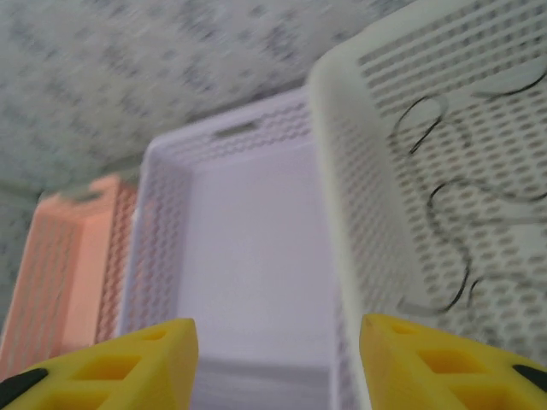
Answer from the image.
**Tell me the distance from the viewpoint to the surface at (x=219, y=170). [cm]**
47.1cm

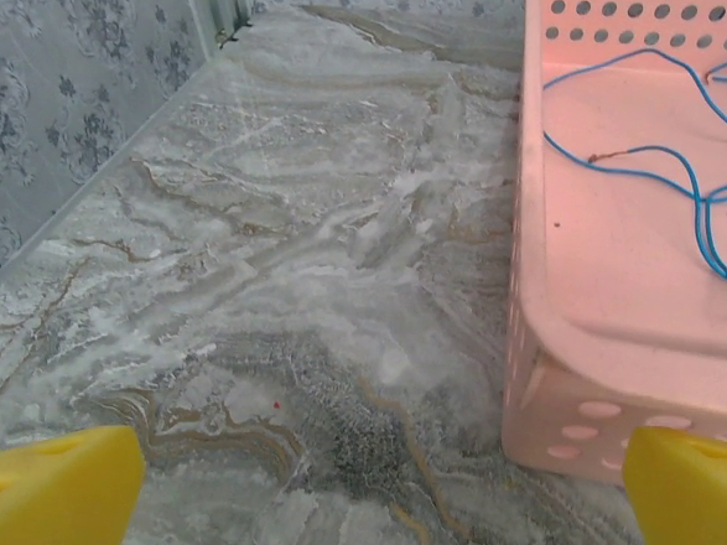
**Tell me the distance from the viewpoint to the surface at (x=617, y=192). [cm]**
23.0cm

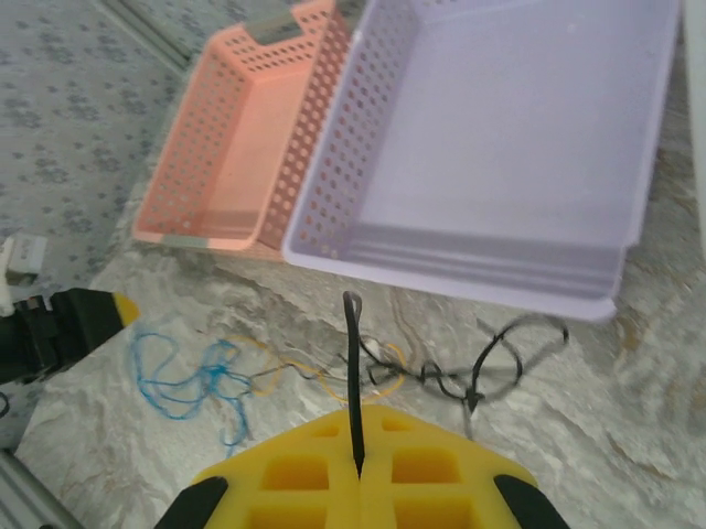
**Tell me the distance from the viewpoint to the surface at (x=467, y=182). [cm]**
39.0cm

